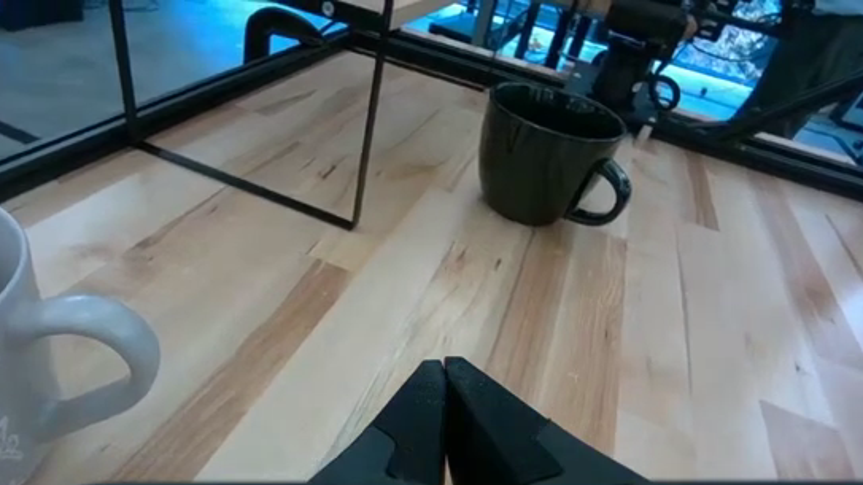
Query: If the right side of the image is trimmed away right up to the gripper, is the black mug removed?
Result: yes
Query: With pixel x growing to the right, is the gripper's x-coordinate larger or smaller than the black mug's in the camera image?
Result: smaller
